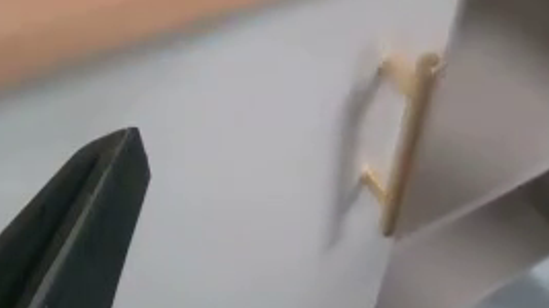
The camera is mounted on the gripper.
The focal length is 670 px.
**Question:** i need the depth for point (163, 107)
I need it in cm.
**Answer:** 27.4 centimeters

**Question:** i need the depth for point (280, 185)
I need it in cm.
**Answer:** 36.6 centimeters

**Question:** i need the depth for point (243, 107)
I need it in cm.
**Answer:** 30.0 centimeters

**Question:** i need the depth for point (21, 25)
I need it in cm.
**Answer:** 19.7 centimeters

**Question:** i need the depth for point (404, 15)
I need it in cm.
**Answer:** 30.6 centimeters

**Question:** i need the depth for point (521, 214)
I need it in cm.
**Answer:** 97.0 centimeters

